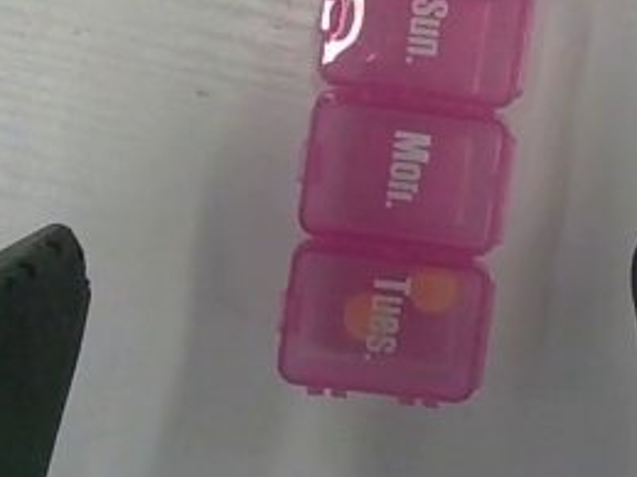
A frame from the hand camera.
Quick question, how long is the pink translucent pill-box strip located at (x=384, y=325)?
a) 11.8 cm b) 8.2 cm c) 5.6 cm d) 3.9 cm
d
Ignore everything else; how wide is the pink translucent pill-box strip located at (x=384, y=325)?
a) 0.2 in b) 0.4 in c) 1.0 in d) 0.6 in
c
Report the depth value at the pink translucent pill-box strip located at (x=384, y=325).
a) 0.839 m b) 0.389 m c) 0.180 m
c
